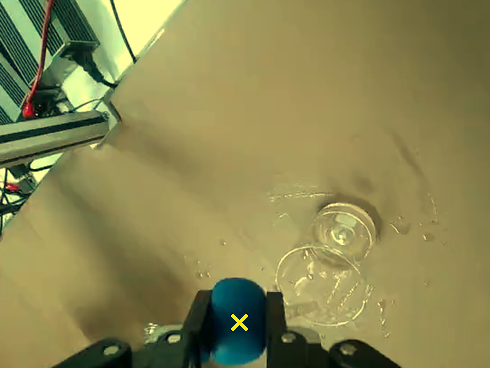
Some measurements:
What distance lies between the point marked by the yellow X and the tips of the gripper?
About 25 millimetres straight-line.
